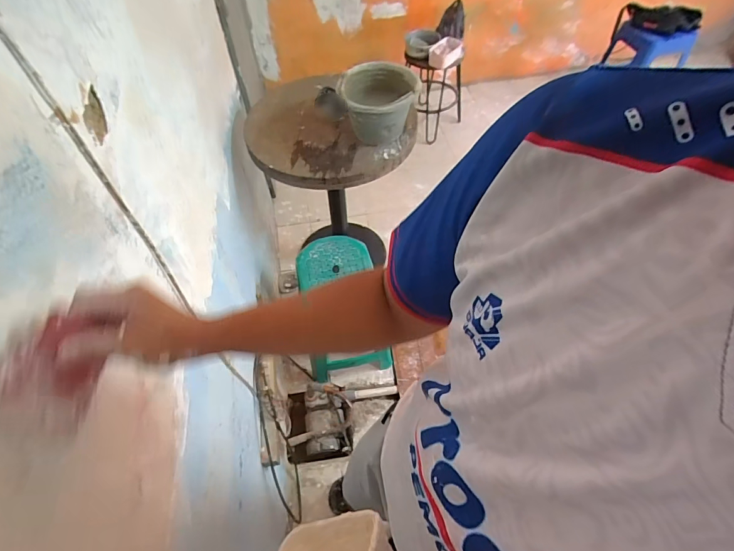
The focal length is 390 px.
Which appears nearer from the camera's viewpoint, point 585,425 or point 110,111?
point 585,425

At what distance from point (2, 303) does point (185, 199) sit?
1.777 ft

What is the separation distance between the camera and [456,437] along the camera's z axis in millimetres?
319

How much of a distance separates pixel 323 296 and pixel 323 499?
1.158 metres

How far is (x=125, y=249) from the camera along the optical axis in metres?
0.544

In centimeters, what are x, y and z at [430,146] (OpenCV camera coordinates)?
(40.3, -82.5, 256.9)

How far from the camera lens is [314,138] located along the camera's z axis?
4.388 ft

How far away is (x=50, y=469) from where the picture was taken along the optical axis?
34.6 cm

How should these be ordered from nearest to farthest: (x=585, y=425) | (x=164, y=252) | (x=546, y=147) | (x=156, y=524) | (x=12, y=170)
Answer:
(x=585, y=425)
(x=546, y=147)
(x=12, y=170)
(x=156, y=524)
(x=164, y=252)

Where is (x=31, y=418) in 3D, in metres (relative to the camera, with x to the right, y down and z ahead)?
(-0.291, 0.124, 0.326)

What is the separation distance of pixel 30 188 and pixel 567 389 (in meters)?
0.493

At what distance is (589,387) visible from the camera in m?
0.199

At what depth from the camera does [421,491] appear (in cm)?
35.7

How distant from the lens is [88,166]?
48.2 cm

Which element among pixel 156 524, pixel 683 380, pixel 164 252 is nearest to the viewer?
pixel 683 380

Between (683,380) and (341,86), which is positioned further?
(341,86)

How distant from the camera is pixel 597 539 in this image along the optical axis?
0.204 m

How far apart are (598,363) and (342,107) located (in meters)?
1.377

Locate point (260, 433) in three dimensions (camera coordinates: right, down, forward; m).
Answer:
(-0.297, 0.438, 1.072)

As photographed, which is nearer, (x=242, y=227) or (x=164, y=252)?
(x=164, y=252)

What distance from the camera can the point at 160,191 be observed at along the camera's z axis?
0.693m

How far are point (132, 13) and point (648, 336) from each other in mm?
899

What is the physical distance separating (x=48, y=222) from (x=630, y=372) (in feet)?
1.666
